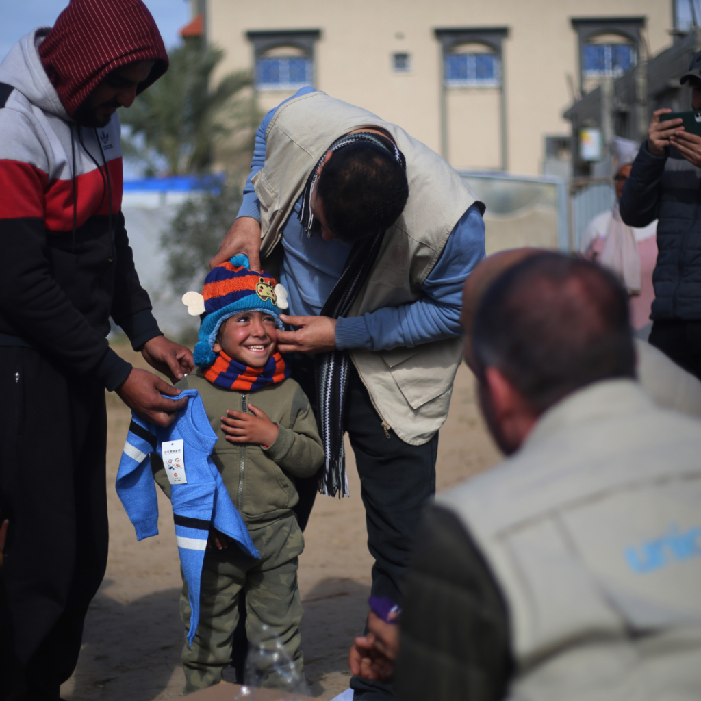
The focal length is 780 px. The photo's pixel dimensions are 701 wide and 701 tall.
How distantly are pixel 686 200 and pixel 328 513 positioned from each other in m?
3.61

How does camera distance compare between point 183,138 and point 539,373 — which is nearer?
point 539,373

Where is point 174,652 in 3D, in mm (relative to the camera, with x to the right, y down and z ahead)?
(-830, 1419, 3664)

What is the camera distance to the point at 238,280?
9.25 ft

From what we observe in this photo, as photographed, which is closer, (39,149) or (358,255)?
(39,149)

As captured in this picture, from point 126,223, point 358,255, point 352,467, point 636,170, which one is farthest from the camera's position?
point 126,223

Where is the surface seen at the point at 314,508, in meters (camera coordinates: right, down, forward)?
(-0.28, 1.24, 6.10)

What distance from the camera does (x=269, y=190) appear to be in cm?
289

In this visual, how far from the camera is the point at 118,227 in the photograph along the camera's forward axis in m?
2.81

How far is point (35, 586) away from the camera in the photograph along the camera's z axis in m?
2.33

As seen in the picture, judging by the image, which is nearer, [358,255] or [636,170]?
[358,255]

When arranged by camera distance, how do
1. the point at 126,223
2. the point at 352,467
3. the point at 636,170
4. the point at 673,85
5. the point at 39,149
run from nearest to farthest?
the point at 39,149 → the point at 636,170 → the point at 352,467 → the point at 673,85 → the point at 126,223

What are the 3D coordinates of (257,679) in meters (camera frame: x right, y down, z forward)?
(-0.28, 1.00, 2.37)

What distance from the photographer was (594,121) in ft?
57.4

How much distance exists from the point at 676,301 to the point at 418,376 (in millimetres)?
1343

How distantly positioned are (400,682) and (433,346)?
70.2 inches

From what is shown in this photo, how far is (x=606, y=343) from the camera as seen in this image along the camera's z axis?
3.76ft

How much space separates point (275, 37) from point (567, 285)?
89.0ft

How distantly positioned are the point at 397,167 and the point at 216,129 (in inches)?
853

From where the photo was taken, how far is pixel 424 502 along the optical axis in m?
2.86

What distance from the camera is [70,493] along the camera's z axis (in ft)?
7.97

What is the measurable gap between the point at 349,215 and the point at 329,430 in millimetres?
886

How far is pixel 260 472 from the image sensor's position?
2840 mm
